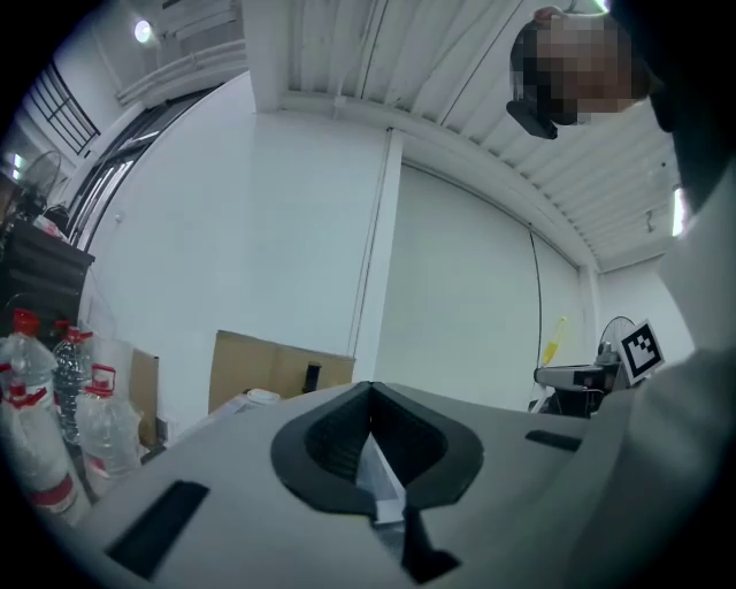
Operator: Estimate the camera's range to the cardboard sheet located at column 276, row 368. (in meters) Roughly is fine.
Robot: 0.62 m
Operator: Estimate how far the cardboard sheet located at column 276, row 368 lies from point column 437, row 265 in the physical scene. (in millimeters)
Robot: 1140 mm
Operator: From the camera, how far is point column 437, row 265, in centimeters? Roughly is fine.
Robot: 117 cm
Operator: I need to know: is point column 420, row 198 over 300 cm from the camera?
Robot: no
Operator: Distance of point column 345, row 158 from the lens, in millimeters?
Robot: 979 mm
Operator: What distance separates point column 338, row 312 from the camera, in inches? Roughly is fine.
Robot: 30 in
